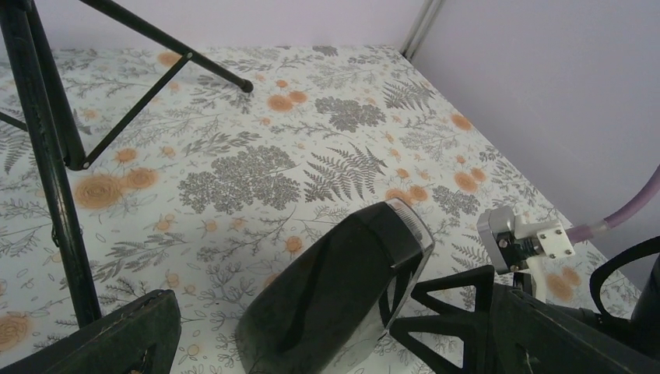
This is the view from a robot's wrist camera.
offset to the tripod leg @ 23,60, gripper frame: Left: 19 cm, up: 5 cm, forward: 14 cm
